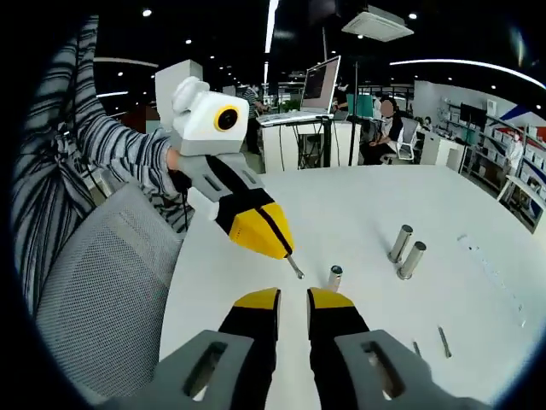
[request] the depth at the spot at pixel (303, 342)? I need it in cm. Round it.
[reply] 16cm from the camera.
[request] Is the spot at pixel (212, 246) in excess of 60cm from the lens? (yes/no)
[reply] no
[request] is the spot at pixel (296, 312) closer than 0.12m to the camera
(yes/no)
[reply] no
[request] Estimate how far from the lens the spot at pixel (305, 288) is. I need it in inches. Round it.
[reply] Close to 9in.
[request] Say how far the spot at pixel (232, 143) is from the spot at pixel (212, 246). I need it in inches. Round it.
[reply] approx 8in
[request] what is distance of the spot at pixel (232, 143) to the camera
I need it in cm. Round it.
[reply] Its depth is about 18cm.
